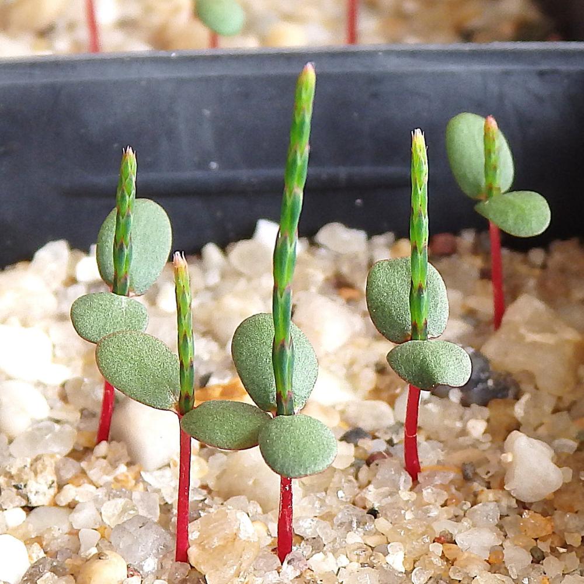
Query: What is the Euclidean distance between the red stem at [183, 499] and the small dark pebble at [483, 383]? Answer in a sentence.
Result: My estimate is 0.029 metres.
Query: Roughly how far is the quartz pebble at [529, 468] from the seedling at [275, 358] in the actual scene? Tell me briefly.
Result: approx 0.026 metres
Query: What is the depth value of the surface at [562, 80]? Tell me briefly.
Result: About 0.112 metres.
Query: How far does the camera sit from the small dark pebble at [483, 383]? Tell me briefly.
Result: Depth: 0.104 metres.
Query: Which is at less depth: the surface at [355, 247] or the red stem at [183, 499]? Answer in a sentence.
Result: That would be the red stem at [183, 499].
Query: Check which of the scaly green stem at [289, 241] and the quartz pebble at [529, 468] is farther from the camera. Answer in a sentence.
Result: The quartz pebble sits farther back.
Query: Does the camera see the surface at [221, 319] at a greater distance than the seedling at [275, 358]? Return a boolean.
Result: true
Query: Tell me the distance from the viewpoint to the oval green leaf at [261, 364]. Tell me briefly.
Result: 0.079 metres or so.
